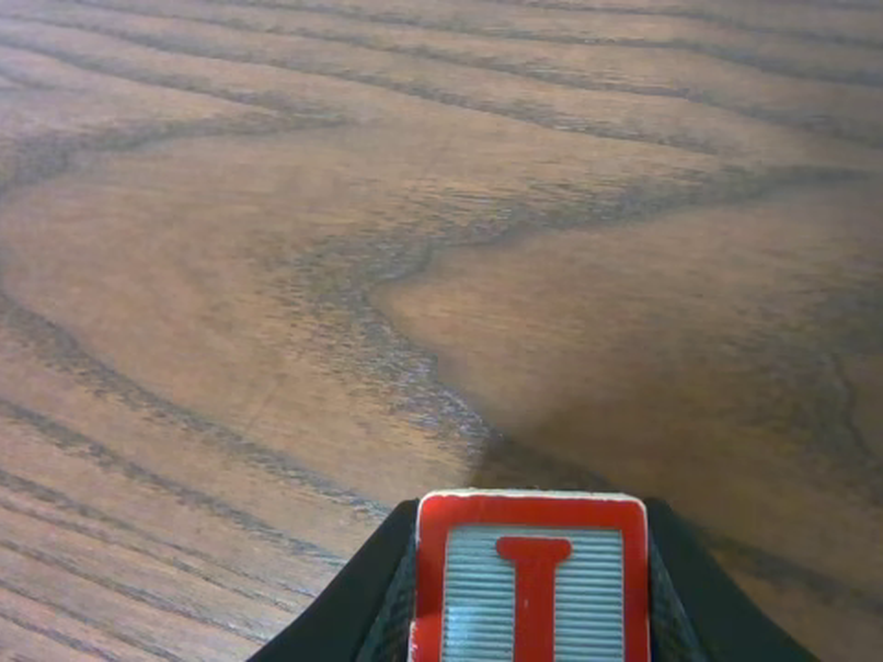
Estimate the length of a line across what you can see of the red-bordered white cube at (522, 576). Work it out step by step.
True size: about 2.9 cm
Edges: (418, 576), (646, 576)
Size in the image = 646 - 418 = 228 px
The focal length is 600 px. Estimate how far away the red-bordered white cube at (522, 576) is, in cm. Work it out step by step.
Depth = focal length * true size / size in the image = 600 * 2.9 / 228 = 7.6 cm
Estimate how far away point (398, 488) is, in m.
0.11
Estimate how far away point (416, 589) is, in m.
0.07
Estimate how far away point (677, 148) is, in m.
0.12
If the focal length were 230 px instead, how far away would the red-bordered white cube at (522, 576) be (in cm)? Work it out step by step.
Depth = focal length * true size / size in the image = 230 * 2.9 / 228 = 2.9 cm
